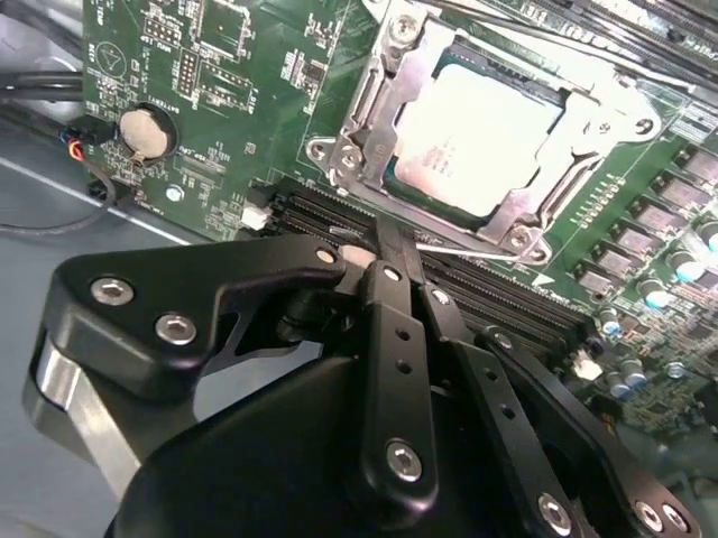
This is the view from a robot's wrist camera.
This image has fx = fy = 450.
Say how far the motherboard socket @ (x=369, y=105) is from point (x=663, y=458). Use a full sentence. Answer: The 3D distance between the motherboard socket @ (x=369, y=105) and point (x=663, y=458) comes to 0.219 metres.
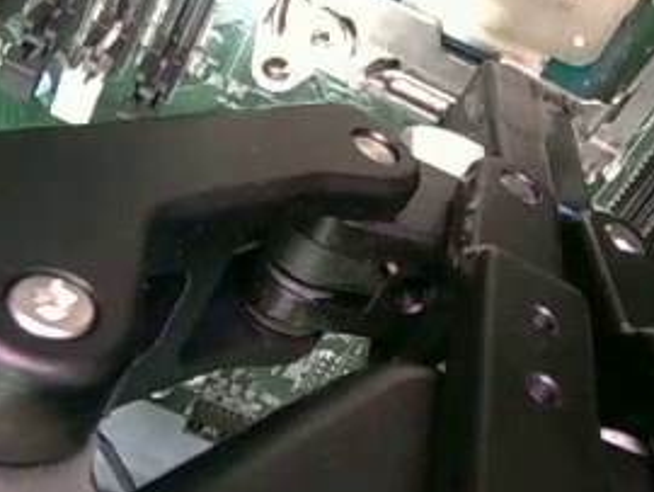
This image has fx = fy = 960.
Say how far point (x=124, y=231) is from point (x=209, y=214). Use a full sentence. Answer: The 3D distance between point (x=124, y=231) and point (x=209, y=214) comes to 0.012 metres.
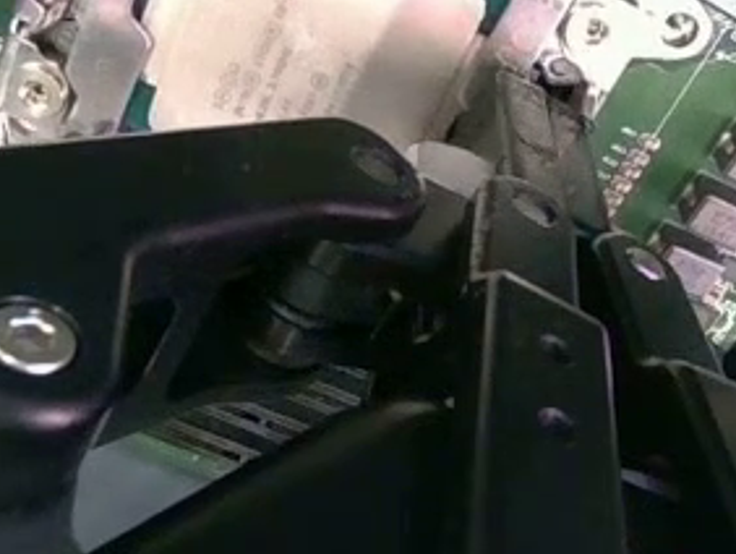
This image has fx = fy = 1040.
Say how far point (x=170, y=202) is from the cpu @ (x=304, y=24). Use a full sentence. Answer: The 3D distance between point (x=170, y=202) and the cpu @ (x=304, y=24) comes to 0.065 metres.
